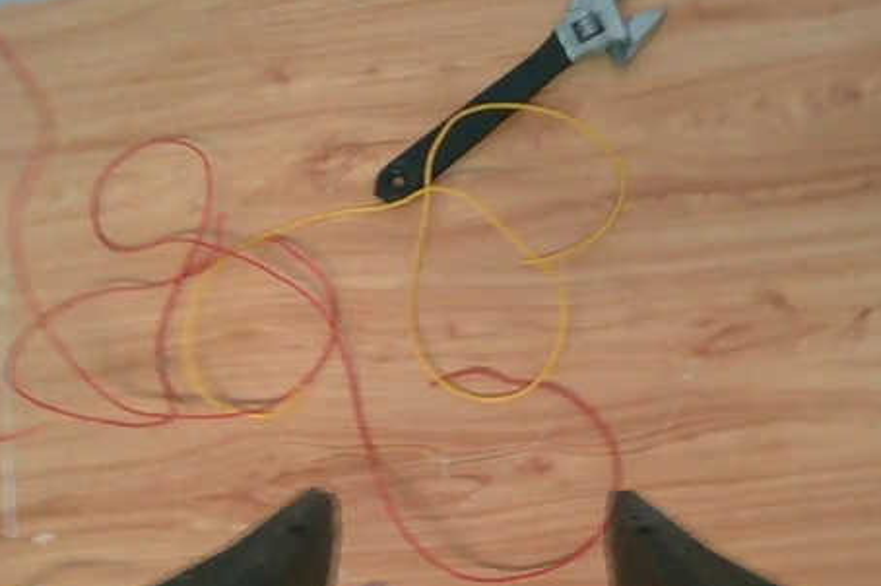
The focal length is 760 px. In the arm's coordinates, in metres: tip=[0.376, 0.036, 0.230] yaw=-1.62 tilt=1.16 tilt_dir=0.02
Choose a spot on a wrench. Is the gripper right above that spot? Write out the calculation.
Wrench: pixel (594, 26)
Spot straight below the gripper: (528, 581)
Offset right in the image ≈ 0.044 m
Offset up in the image ≈ 0.295 m
Image right, in the arm's axes = (cos(yaw), sin(yaw)) = (cos(-1.62), sin(-1.62)) = (-0.049, -0.999)
Image up, in the arm's axes = (-sin(yaw), cos(yaw)) = (0.999, -0.049)
Move = offset right · image right + offset up · image up = 0.044 · (-0.049, -0.999) + 0.295 · (0.999, -0.049) = (0.293, -0.058) m
Goal = tip + move = (0.376, 0.036) + (0.293, -0.058) = (0.669, -0.022) m
Length of the move = √(0.293² + (-0.058)²) = 0.299 m
Lined up (within 0.02 m)? 0.299 ≥ 0.02, so no
